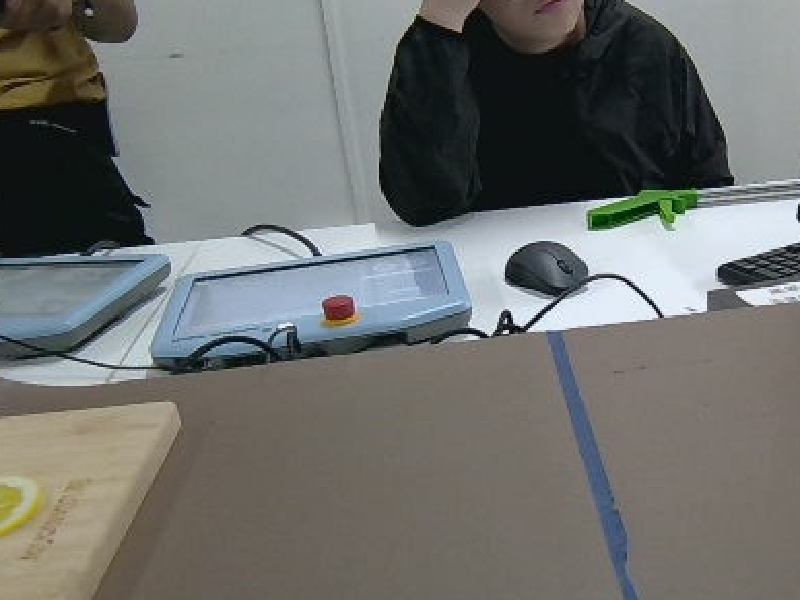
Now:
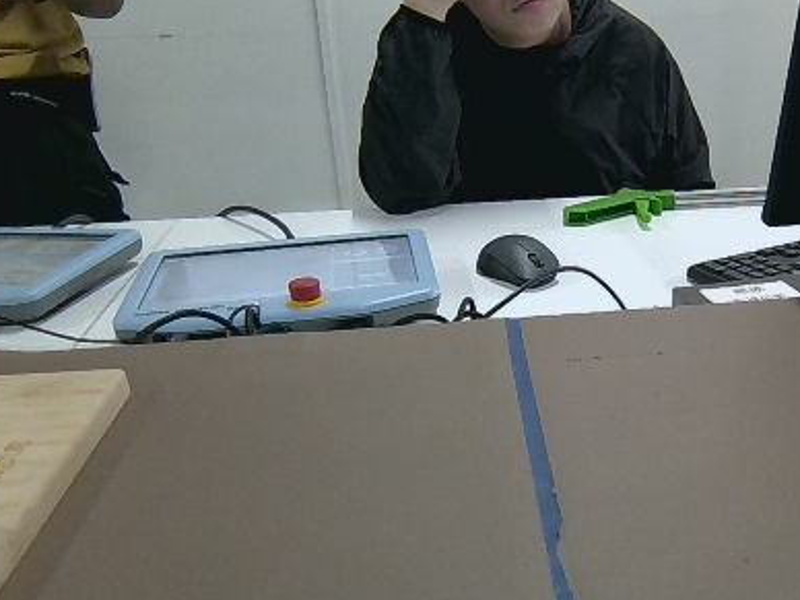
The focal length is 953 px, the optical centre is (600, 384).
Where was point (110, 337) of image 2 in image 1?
[147, 363]
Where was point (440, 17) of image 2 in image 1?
[457, 27]
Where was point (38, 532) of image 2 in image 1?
[105, 572]
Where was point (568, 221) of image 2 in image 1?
[592, 225]
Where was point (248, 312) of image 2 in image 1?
[288, 335]
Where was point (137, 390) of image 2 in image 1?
[187, 421]
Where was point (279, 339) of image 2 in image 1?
[322, 362]
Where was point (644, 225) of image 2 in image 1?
[668, 226]
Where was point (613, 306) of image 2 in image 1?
[650, 313]
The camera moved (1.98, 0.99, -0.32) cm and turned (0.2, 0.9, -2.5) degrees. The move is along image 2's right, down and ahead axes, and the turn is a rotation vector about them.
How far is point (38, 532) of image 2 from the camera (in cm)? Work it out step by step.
Same point in image 1: (105, 572)
Lens distortion: small
Without the rotation = (105, 572) rotated by (-0.2, -0.9, 2.5) degrees = (78, 555)
Shift in x = 78 − 38 = 40 px
Pixels from centre = 78 − 600 = -522 px
Depth = (focal length × move right − pixels from centre × move ahead) / shift = (953 × 1.98 − (-522) × (-0.32)) / 40 = (1886.94 − 167.04) / 40 = 1719.9 / 40 = 43.0 cm
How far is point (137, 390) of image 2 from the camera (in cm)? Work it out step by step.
Same point in image 1: (187, 421)
Lens distortion: small
Without the rotation = (187, 421) rotated by (-0.2, -0.9, 2.5) degrees = (168, 406)
Shift in x = 168 − 137 = 31 px
Pixels from centre = 168 − 600 = -432 px
Depth = (focal length × move right − pixels from centre × move ahead) / shift = (953 × 1.98 − (-432) × (-0.32)) / 31 = (1886.94 − 138.24) / 31 = 1748.7 / 31 = 56.4 cm
